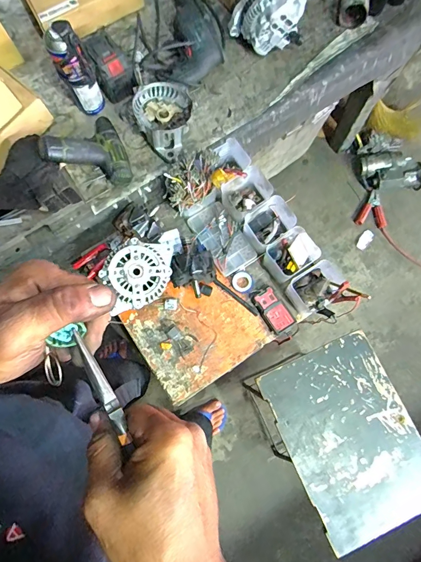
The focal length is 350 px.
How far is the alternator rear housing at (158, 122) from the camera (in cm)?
82.0
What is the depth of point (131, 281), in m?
0.72
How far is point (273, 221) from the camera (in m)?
0.79
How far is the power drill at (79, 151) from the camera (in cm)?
75.7
